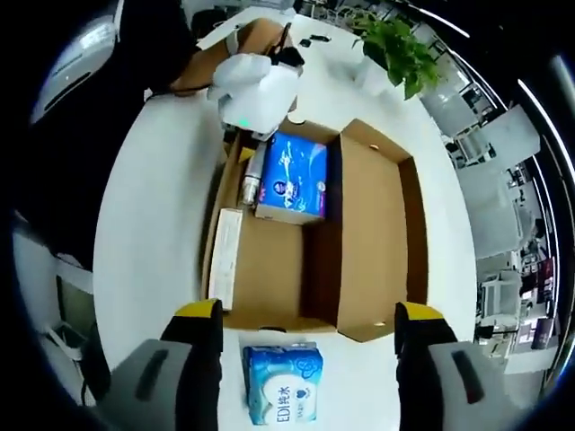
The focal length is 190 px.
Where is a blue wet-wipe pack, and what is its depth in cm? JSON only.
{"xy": [292, 189], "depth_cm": 26.0}
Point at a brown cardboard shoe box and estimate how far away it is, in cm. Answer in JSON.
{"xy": [332, 274], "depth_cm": 23.1}
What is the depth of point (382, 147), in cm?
30.7
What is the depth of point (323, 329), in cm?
18.8
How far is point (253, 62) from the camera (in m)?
0.11
